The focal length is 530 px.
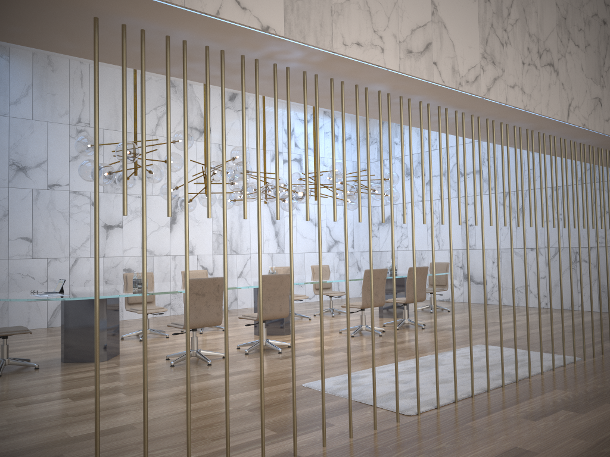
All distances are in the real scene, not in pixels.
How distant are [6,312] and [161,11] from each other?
820 cm

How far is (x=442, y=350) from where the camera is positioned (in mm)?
6587

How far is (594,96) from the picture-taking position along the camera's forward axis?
5.69m

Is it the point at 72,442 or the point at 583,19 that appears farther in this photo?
the point at 583,19

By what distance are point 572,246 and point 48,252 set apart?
32.9 feet

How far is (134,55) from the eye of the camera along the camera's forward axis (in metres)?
3.27

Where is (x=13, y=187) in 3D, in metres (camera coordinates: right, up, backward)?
(-5.11, 0.73, -9.27)

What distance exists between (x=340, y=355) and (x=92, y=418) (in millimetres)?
3109

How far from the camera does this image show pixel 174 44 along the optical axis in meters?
3.10

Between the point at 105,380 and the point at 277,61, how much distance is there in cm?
377

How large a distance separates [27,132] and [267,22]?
807 cm

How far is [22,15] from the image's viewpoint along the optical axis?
2689 millimetres

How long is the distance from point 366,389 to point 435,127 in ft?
8.73

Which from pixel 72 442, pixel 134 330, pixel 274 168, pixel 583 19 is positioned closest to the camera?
pixel 72 442

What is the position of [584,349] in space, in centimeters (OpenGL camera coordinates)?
(309, -134, -585)

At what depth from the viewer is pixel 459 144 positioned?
12.6 metres

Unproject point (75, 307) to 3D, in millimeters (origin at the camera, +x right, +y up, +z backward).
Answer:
(-2757, -955, -6341)

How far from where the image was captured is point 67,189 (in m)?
9.83

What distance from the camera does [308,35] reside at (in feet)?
10.3

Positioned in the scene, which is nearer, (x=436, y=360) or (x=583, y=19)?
(x=436, y=360)

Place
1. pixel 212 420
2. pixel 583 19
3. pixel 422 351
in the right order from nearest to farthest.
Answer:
pixel 212 420 → pixel 583 19 → pixel 422 351

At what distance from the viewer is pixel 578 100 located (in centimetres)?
544
